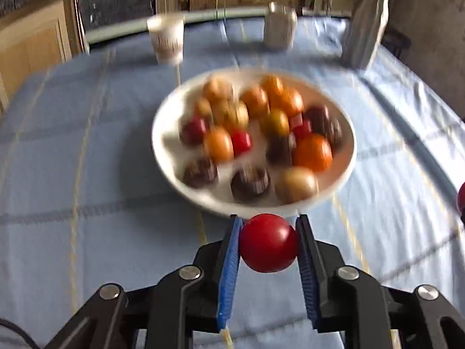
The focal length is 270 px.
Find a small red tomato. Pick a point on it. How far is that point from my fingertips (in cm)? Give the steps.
Where the fingertips would meet: at (267, 227), depth ≈ 13.1 cm
Small red tomato: at (267, 244), depth ≈ 10.7 cm
Ahead = object depth - fingertip depth = 10.7 - 13.1 = -2.4 cm
Right of the fingertips ≈ 0.0 cm
Down from the fingertips ≈ 0.1 cm
Straight-line distance = √(ahead² + right² + down²) = √((-2.4)² + 0.0² + 0.1²) = 2.4 cm
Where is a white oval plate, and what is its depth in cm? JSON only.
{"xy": [172, 157], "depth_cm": 30.0}
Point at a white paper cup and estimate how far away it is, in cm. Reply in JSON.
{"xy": [164, 28], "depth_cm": 40.1}
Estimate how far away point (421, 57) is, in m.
1.45
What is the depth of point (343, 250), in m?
0.27
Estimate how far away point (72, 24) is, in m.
0.84
